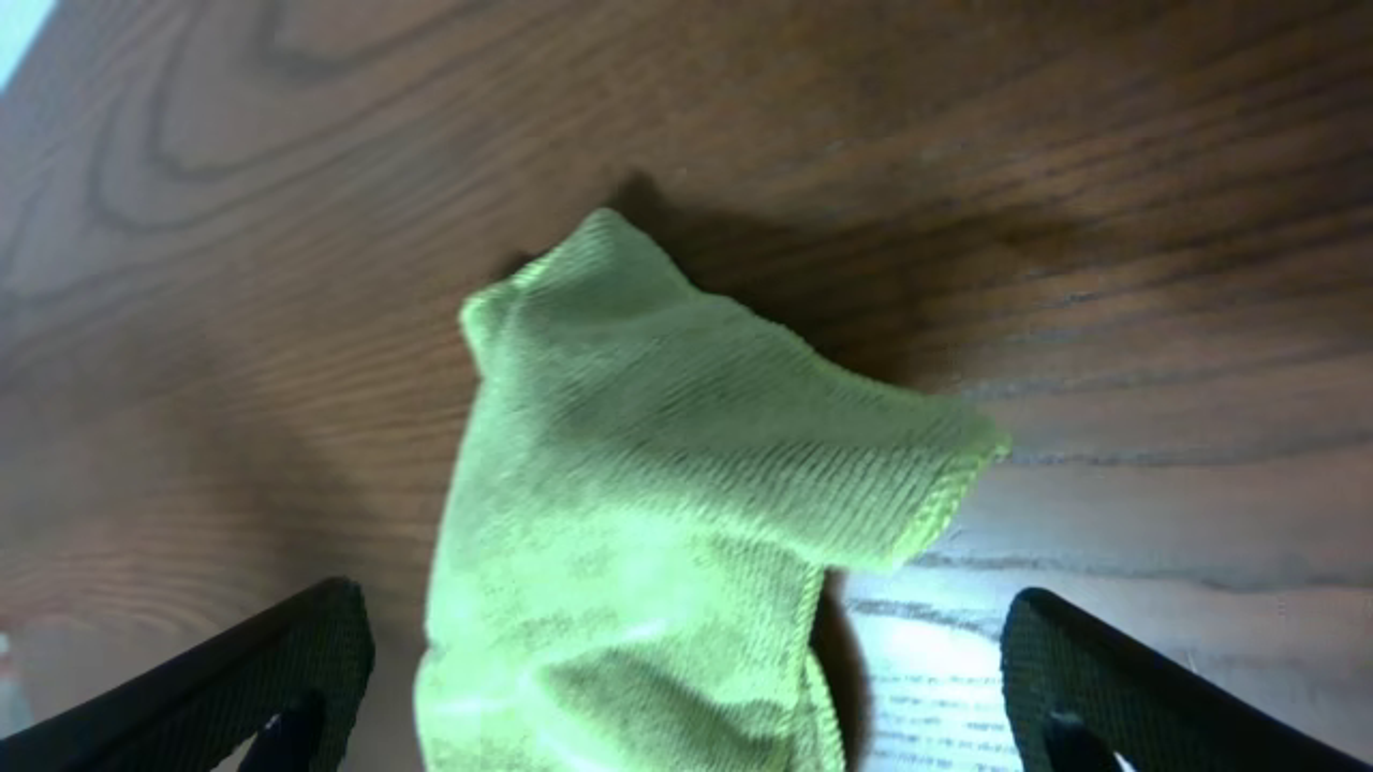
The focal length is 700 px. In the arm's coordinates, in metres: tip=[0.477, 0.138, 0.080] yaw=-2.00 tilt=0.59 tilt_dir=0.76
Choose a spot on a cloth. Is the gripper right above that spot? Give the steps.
Cloth: at (694, 468)
Going straight down, the gripper lands at: (779, 548)
Error right in the image ≈ -0.019 m
Error up in the image ≈ 0.011 m
Image right, in the arm's axes = (cos(yaw), sin(yaw)) = (cos(-2.00), sin(-2.00)) = (-0.416, -0.909)
Image up, in the arm's axes = (-sin(yaw), cos(yaw)) = (0.909, -0.416)
Move = error right * image right + error up * image up = -0.019 * (-0.416, -0.909) + 0.011 * (0.909, -0.416) = (0.018, 0.013) m
New position = tip + move = (0.477, 0.138) + (0.018, 0.013) = (0.495, 0.151) m
Length of the move = sqrt(0.018^2 + 0.013^2) = 0.022 m
Lined up (within 0.02 m)? 0.022 >= 0.02, so no
